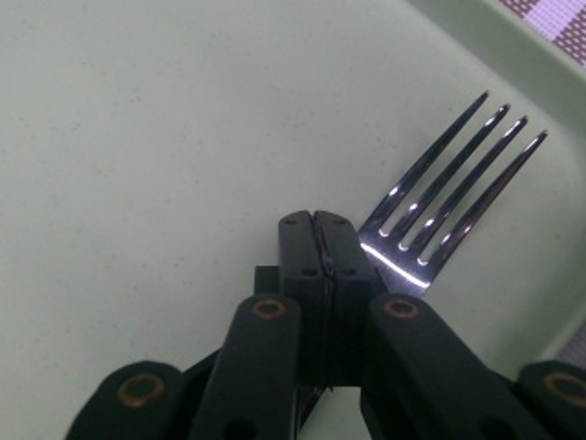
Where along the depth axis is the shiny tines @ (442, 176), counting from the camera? 11.4 centimetres
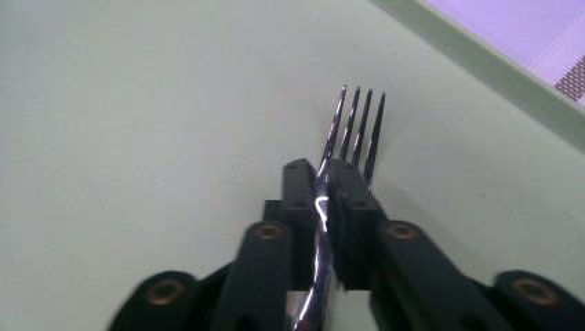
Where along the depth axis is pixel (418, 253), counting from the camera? 6.2 centimetres
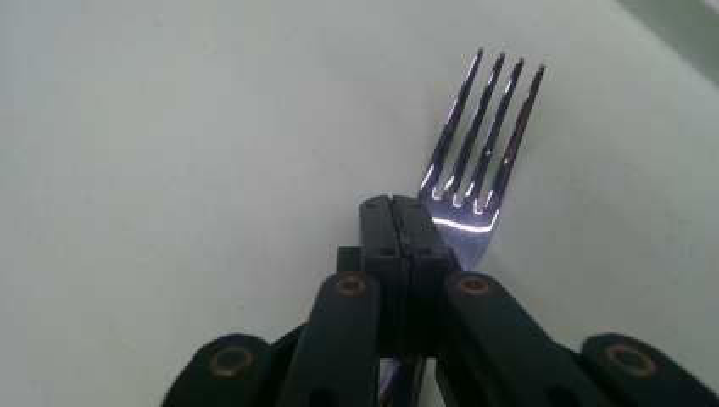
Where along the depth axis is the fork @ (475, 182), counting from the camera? 11.4 centimetres
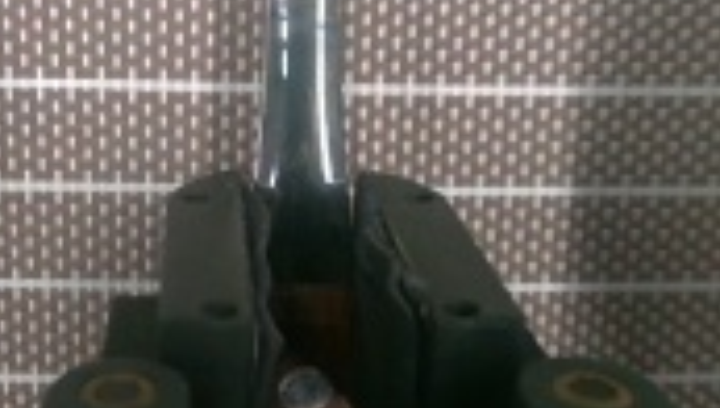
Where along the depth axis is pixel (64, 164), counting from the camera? 10.9 centimetres
